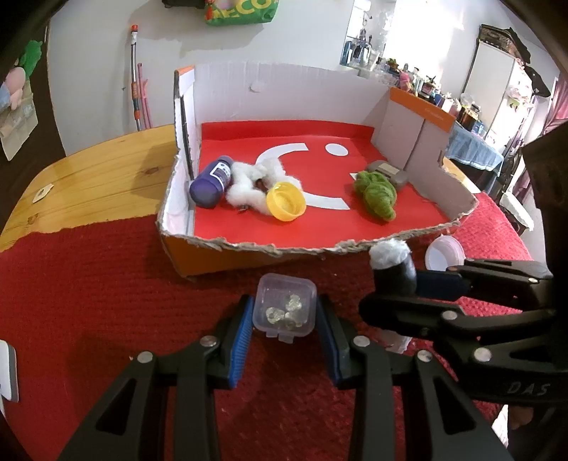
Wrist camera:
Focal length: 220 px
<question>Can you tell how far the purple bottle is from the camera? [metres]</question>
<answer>0.155</answer>
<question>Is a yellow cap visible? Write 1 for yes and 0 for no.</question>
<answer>1</answer>
